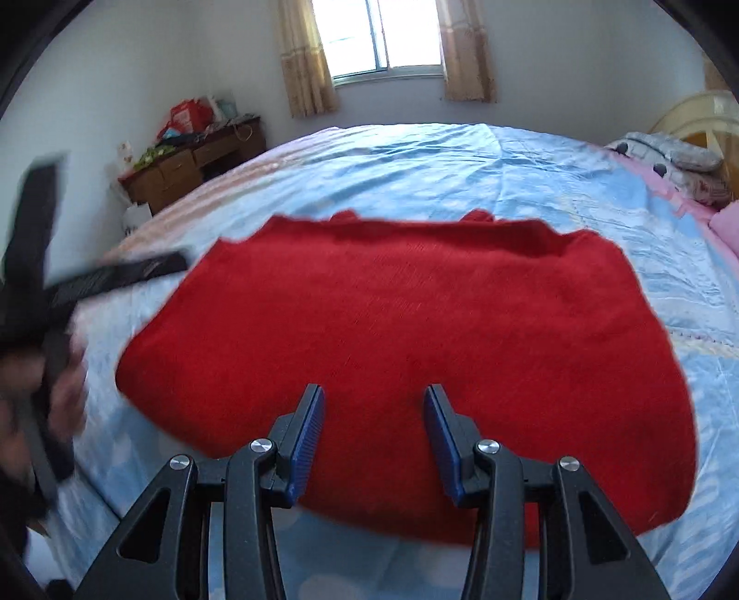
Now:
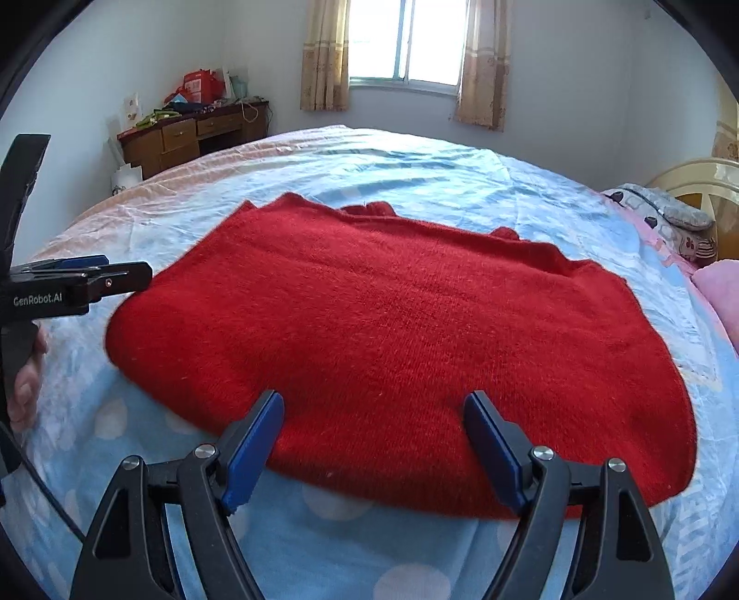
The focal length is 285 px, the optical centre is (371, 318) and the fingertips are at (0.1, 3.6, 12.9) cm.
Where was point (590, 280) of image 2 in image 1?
[582, 255]
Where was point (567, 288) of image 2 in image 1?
[550, 270]
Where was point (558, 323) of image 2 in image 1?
[537, 317]
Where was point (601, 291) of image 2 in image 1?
[594, 265]
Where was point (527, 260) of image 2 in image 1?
[504, 244]
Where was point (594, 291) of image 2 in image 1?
[585, 268]
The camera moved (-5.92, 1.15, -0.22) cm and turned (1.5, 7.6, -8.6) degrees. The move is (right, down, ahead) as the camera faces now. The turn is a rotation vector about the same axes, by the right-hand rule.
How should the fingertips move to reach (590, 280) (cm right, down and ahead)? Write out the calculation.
Match in image 1: (582, 255)
Lens distortion: too large to triangulate
Estimated depth ≈ 19.5 cm
Right of the camera ≈ 19.3 cm
Down from the camera ≈ -3.3 cm
Offset = (right, down, depth) - fingertips = (19.3, -3.3, 19.5) - (0.1, 3.6, 12.9) = (19.2, -6.9, 6.6) cm
Between the fingers? no
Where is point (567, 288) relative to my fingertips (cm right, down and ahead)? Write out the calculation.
Match in image 1: (550, 270)
Lens distortion: too large to triangulate
Estimated depth ≈ 18.5 cm
Right of the camera ≈ 15.4 cm
Down from the camera ≈ -2.4 cm
Offset = (right, down, depth) - fingertips = (15.4, -2.4, 18.5) - (0.1, 3.6, 12.9) = (15.3, -6.0, 5.6) cm
Between the fingers? no
